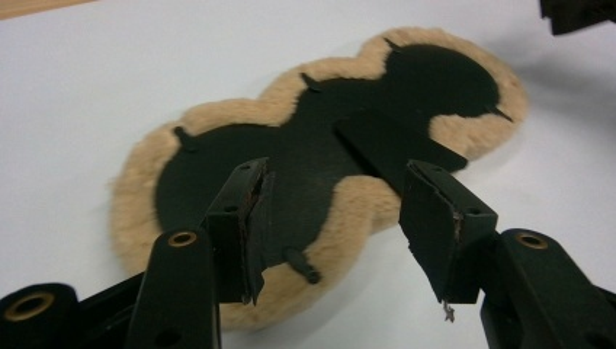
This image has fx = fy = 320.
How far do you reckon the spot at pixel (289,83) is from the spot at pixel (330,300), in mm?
137 millimetres
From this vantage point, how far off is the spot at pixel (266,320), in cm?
13 centimetres
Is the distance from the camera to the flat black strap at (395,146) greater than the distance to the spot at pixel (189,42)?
no
